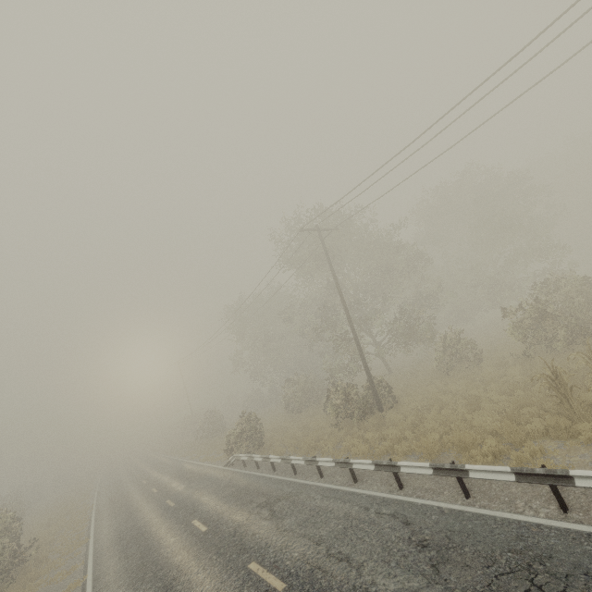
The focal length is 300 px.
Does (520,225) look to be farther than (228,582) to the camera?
Yes

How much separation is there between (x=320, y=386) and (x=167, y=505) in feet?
59.6

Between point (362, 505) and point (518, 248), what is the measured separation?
110ft

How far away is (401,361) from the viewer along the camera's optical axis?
32.9 meters

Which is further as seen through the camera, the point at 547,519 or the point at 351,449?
the point at 351,449

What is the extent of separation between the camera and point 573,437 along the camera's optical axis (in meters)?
8.12

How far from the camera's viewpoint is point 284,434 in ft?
69.7

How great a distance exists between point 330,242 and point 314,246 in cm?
263

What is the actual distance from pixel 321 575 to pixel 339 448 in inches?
337

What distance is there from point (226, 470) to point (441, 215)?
99.7 feet

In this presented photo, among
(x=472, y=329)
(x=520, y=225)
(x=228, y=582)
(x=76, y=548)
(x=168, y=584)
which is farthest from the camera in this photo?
(x=472, y=329)

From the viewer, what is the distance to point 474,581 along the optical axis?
4867mm

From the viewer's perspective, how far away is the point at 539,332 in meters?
14.7

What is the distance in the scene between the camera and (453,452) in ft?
31.7

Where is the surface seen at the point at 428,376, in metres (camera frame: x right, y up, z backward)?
(9.50, -5.73, -21.19)

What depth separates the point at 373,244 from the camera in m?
26.4

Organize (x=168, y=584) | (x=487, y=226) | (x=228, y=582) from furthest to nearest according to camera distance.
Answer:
(x=487, y=226), (x=168, y=584), (x=228, y=582)

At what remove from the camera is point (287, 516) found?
9469 millimetres

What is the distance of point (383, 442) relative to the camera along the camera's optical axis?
12078mm

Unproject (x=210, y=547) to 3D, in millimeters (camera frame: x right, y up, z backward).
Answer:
(-2744, -8054, -9492)

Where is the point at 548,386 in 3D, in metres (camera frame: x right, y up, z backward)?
(7.62, -2.72, -8.91)

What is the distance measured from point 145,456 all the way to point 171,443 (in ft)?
12.9

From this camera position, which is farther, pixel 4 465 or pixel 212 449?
pixel 4 465
